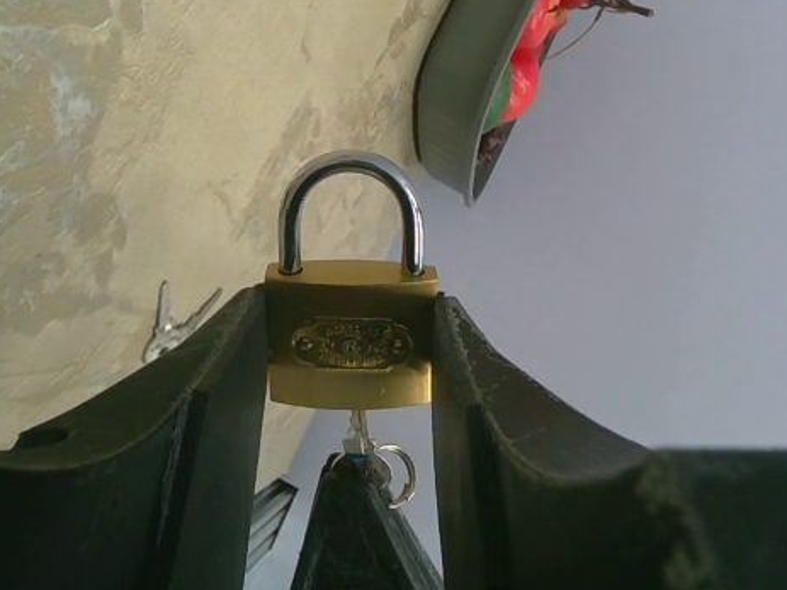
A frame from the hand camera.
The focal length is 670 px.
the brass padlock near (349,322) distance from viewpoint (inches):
5.6
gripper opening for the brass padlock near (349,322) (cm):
3.6
